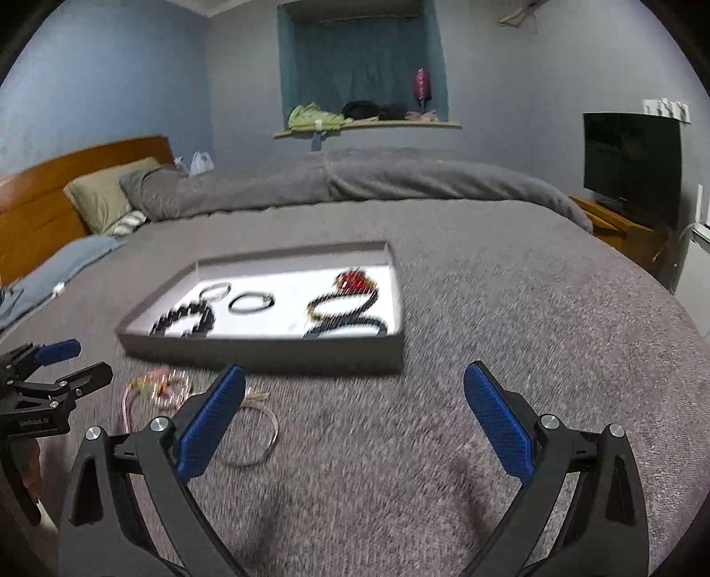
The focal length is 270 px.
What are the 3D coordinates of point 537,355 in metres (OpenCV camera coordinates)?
(0.146, 0.050, 0.175)

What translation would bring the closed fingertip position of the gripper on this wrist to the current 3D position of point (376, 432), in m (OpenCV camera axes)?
(0.014, 0.050, 0.022)

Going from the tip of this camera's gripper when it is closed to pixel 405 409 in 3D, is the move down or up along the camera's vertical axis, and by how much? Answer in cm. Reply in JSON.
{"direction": "down", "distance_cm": 4.0}

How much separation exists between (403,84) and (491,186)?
7.861 ft

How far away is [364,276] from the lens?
0.307 meters

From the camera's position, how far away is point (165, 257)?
1.775ft

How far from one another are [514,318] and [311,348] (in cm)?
17.9

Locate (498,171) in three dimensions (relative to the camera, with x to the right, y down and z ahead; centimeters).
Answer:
(44.0, -36.1, 68.1)

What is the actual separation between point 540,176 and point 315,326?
8.108 feet

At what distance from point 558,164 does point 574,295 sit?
2046mm

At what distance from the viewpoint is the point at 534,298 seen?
239 mm

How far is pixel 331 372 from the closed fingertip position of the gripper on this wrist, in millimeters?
71

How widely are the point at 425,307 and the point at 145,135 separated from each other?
7.177 feet

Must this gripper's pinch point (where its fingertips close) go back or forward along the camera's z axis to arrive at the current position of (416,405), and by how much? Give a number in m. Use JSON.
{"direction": "forward", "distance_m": 0.034}

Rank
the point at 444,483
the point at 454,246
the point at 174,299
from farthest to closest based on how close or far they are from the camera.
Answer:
the point at 454,246
the point at 174,299
the point at 444,483

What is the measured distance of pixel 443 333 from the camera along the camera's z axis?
0.714ft

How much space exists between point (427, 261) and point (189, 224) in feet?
2.703

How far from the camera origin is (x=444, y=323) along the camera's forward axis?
0.757 feet

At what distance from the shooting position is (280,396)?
7.03 inches

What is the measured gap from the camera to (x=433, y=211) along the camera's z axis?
1.986 feet

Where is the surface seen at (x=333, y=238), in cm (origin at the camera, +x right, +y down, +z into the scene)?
(-3.2, -9.4, 48.3)

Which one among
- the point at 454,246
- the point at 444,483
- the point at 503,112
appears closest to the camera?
the point at 444,483

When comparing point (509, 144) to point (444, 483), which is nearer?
point (444, 483)

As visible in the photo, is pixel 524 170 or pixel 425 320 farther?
pixel 524 170

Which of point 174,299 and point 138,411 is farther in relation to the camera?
point 174,299

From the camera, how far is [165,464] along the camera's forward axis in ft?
0.151

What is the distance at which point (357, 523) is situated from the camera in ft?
0.347
